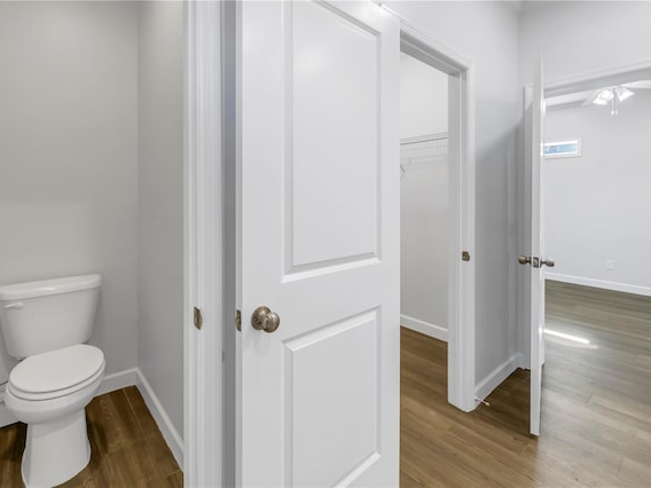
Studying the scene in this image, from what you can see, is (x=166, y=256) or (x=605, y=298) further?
(x=605, y=298)

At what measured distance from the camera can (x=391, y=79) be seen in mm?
1320

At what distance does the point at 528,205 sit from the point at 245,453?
234 centimetres

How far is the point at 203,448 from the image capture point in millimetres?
1033

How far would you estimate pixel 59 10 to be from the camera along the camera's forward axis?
1970 mm

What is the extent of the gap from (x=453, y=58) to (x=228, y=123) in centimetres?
140

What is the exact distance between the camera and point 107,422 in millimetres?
1932

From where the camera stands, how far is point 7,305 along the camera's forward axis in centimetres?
177

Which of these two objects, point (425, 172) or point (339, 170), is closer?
point (339, 170)

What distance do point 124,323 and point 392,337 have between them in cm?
183

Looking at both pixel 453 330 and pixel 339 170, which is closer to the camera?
pixel 339 170

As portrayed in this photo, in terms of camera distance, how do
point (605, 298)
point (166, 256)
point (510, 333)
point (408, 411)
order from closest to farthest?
point (166, 256) → point (408, 411) → point (510, 333) → point (605, 298)

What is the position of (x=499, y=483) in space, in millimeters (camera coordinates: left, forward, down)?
(-757, 1469, 1045)

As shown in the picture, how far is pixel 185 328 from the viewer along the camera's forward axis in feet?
3.47

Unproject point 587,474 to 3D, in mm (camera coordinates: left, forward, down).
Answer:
(-1181, 1508, 1040)

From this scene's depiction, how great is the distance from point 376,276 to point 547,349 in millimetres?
2392

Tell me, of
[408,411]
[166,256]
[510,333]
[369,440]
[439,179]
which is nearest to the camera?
[369,440]

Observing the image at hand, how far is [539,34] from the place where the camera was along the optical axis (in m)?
2.31

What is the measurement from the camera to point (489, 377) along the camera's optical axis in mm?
2238

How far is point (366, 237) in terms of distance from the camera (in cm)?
125

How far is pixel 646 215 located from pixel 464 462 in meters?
4.61

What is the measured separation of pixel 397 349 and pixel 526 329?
1612mm

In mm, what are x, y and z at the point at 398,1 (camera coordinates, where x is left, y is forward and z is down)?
(-332, 1544, -1099)
